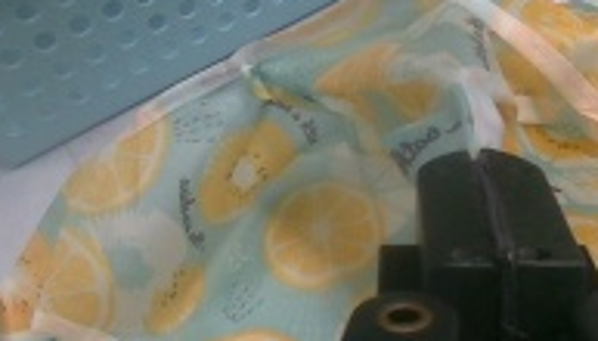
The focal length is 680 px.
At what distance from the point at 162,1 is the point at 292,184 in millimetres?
117

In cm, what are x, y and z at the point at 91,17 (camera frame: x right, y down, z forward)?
(-8.4, -6.4, 29.8)

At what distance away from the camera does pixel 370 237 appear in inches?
9.32

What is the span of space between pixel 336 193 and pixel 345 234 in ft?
0.049

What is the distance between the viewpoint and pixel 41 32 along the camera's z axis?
0.957 feet

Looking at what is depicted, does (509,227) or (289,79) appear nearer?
(509,227)

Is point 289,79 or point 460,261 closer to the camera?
point 460,261

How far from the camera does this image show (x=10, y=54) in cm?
29.1

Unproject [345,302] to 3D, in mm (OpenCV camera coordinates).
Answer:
(17, 46, 236)

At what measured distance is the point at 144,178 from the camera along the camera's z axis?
243 mm

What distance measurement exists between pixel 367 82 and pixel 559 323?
0.448 feet

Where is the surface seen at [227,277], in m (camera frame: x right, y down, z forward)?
(-0.025, 0.039, 0.253)

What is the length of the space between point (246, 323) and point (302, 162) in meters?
0.060

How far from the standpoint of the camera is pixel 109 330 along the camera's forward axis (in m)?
0.252

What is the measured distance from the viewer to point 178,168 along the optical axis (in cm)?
24.3

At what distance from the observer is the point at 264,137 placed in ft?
0.798

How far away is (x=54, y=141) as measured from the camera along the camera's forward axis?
33.1 centimetres

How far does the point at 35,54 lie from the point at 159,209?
9.9cm

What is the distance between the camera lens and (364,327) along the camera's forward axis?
7.2 centimetres

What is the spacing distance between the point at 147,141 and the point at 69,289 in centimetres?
5.9
